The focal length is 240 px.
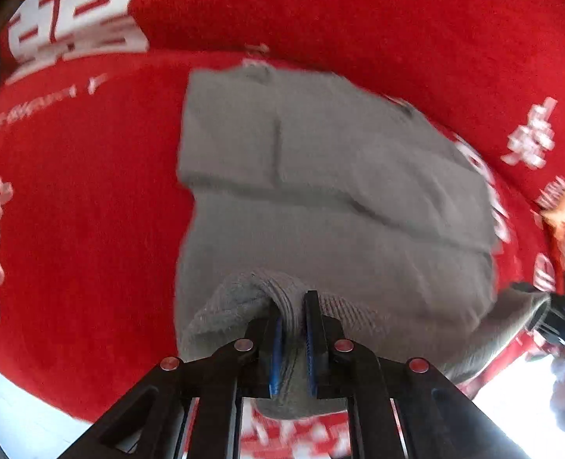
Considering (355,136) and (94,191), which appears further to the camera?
(355,136)

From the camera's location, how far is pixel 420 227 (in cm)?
24.9

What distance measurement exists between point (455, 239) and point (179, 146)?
347 mm

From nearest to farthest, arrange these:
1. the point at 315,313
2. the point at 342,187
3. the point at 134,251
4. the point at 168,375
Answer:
the point at 168,375
the point at 315,313
the point at 134,251
the point at 342,187

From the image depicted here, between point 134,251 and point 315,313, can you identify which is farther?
point 134,251

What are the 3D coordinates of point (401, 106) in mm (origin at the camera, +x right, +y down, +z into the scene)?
(193, -205, 325)

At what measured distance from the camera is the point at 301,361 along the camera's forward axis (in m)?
0.10

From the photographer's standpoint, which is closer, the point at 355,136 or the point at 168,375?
the point at 168,375

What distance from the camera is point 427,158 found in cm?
28.7

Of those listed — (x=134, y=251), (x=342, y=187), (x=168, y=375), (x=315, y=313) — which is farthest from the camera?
(x=342, y=187)

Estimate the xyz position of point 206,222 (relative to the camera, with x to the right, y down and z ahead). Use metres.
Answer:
(-0.060, -0.006, 0.186)

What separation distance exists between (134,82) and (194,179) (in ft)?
0.58

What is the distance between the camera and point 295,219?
20.9 centimetres

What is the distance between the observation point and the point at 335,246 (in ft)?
0.69

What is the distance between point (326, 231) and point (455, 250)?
0.20 m

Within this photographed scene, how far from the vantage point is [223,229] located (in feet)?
0.62

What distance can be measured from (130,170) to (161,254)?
0.09 metres

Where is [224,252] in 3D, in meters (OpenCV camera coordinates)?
(-0.045, 0.018, 0.182)

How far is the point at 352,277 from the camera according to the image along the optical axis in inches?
8.14

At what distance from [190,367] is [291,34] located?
379mm

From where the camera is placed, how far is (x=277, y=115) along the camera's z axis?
0.757 feet

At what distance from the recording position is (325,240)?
21.0 centimetres

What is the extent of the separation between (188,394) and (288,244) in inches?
5.87
